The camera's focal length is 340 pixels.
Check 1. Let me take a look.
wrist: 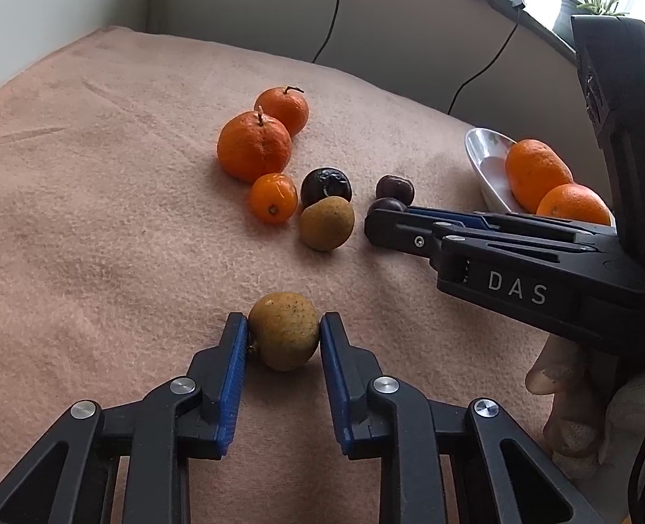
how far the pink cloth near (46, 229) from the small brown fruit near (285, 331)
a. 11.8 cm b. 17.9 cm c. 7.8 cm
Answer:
a
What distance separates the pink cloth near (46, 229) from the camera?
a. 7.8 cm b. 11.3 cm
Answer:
b
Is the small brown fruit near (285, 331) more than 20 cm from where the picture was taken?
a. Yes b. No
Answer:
b
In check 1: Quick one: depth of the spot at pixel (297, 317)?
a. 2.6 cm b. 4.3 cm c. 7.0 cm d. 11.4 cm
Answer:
d
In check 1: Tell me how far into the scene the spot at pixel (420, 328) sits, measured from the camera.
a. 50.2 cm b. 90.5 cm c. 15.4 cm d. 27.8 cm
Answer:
c
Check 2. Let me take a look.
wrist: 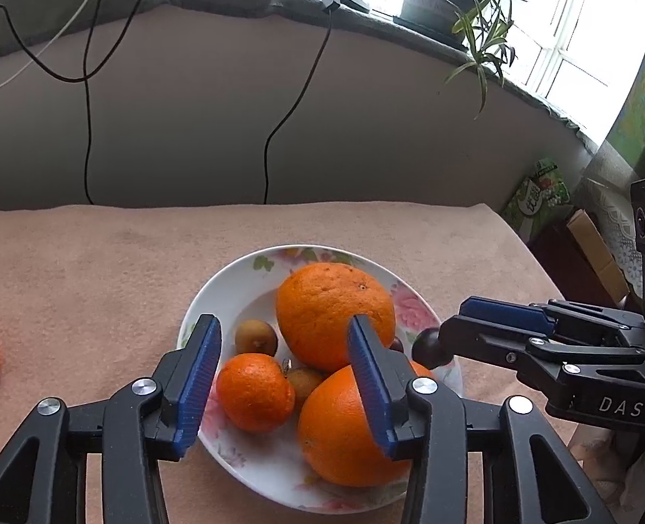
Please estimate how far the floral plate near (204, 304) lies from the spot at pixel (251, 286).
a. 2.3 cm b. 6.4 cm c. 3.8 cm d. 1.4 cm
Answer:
c
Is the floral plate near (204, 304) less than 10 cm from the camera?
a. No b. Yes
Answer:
a
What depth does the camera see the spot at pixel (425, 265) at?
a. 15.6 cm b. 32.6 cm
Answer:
b
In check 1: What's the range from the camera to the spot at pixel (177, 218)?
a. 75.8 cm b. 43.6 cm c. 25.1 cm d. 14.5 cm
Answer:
d
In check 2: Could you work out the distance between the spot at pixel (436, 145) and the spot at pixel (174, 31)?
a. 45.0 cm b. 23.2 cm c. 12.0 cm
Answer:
a
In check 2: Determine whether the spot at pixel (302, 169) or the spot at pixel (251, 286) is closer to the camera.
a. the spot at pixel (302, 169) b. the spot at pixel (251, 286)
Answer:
b
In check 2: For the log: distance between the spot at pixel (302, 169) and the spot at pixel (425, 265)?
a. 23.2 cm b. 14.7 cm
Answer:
a
